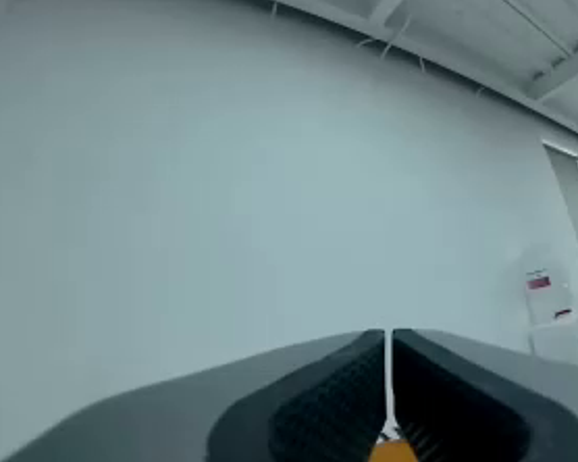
what depth is the spot at pixel column 127, row 111 at
Report lengths in m. Digits only.

1.08

What's the depth to the spot at pixel column 329, row 117 (m)? Digits only.

1.38

Find the depth of the spot at pixel column 350, row 34. Report lengths in m. Digits only.

1.59

Under 3 m from the camera, the spot at pixel column 466, row 242? Reply YES or NO.

YES

Which one is more distant from the lens: the spot at pixel column 410, row 290 or the spot at pixel column 202, row 207?

spot at pixel column 410, row 290

What's the camera depth reading for the spot at pixel column 325, row 105 (m)? Digits only.

1.39

